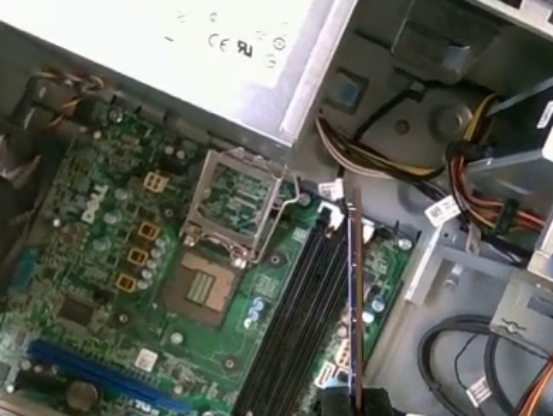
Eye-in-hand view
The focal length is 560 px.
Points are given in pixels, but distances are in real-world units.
The Euclidean distance from point (13,130) to point (242,283) measures 16.5 centimeters.
Looking through the camera, point (242,283) is about 36.8 centimeters away.
Measured in 3D, the distance from point (485,415) to point (294,105) is 27.4 centimeters.
